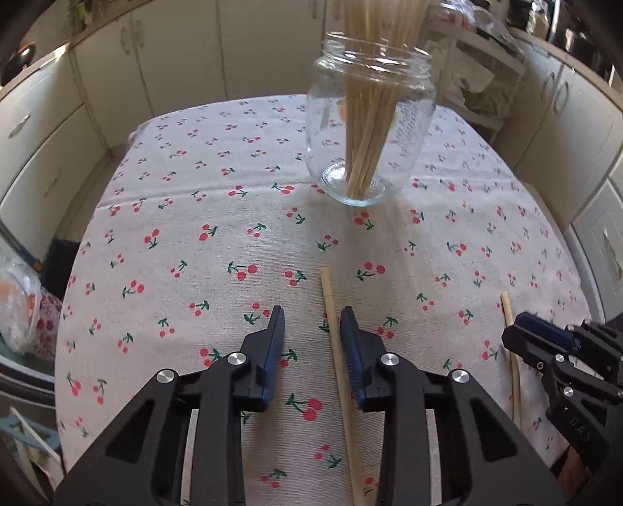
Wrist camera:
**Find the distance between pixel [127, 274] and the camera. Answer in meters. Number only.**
0.134

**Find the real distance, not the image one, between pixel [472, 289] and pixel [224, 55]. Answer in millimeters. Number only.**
991

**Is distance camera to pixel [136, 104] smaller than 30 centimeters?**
No

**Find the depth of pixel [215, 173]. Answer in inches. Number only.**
7.6

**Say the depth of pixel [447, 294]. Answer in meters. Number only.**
0.140

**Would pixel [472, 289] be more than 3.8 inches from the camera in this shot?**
Yes

